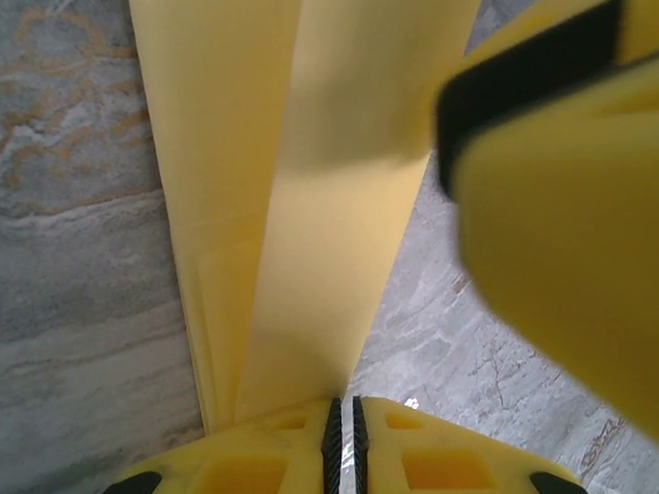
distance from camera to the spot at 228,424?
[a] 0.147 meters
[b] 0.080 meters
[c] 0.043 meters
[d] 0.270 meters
[b]
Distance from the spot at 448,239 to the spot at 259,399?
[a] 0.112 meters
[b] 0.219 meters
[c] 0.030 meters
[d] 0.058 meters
[d]
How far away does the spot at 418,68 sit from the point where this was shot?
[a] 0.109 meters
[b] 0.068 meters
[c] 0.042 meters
[b]
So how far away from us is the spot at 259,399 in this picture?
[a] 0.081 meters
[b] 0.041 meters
[a]
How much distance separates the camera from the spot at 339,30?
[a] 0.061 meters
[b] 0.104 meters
[a]
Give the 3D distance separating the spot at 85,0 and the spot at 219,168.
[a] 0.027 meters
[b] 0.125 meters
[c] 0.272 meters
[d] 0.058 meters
[a]
